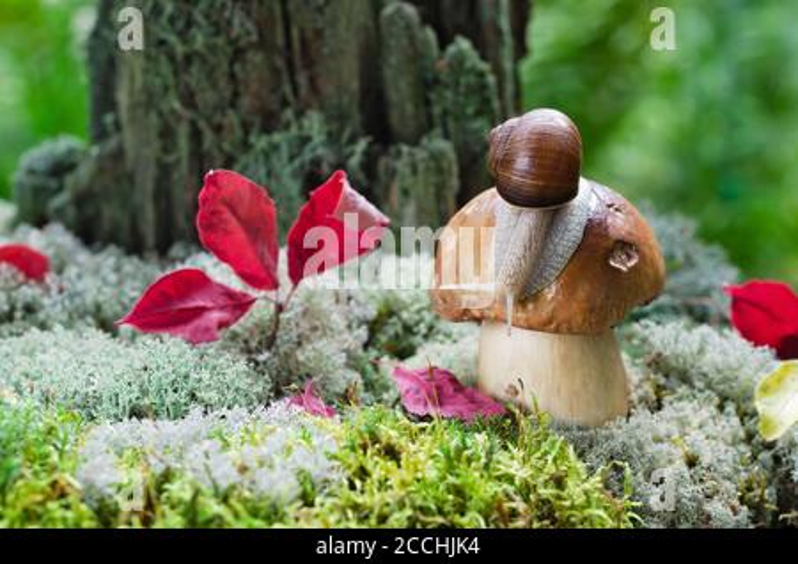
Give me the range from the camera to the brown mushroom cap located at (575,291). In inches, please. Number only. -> 19.6
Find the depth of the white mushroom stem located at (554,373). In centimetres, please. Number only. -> 52.1
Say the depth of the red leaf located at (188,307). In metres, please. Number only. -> 0.536
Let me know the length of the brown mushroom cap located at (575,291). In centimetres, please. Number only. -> 8.3
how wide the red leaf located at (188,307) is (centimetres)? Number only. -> 2.8
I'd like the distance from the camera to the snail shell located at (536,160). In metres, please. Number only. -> 0.482
